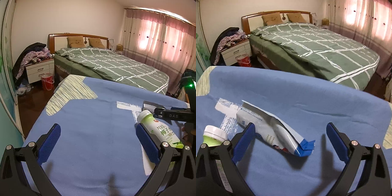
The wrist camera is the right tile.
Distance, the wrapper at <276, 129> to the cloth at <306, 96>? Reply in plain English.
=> The Euclidean distance from the wrapper at <276, 129> to the cloth at <306, 96> measures 72 millimeters.
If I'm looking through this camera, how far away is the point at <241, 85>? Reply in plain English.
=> From where the picture was taken, the point at <241, 85> is about 172 millimeters away.
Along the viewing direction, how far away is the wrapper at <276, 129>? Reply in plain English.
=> The distance from the camera to the wrapper at <276, 129> is 111 millimeters.
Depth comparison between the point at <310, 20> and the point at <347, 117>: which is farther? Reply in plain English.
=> Between the point at <310, 20> and the point at <347, 117>, the more distant from the lens is the point at <310, 20>.
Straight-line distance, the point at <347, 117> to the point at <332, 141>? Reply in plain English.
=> Measured in 3D, the distance from the point at <347, 117> to the point at <332, 141> is 61 millimeters.
